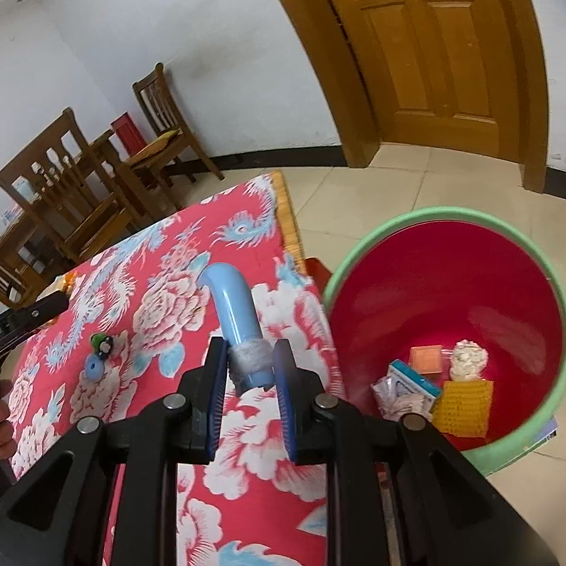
[request] How much is the width of the curved light-blue plastic tube near 230,291 (inches)? Digits only.
[reply] 0.7
[request] What is the distance between the camera and the blue disc (inches)? Digits only.
[reply] 11.9
[request] Please compute the straight-line distance between the curved light-blue plastic tube near 230,291 and the small box near 425,359. Measure in inches. Digits only.
[reply] 14.1
[request] Out of the small box near 425,359 and the curved light-blue plastic tube near 230,291, which is closer in?
[reply] curved light-blue plastic tube
